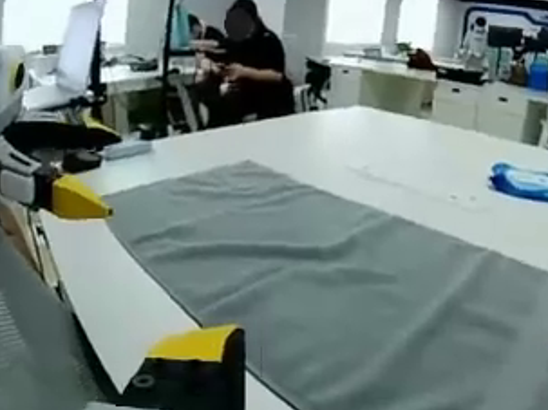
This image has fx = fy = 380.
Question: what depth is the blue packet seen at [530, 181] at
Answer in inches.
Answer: Approximately 24.4 inches

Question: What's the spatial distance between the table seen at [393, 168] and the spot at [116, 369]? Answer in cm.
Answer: Approximately 64.2 centimetres

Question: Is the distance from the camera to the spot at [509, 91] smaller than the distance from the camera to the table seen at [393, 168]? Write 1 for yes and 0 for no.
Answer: 0

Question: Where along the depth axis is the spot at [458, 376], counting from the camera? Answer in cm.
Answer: Approximately 27.5 centimetres

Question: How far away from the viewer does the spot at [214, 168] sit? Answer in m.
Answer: Approximately 0.750 metres

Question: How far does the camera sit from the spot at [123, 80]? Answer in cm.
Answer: Approximately 209.4 centimetres

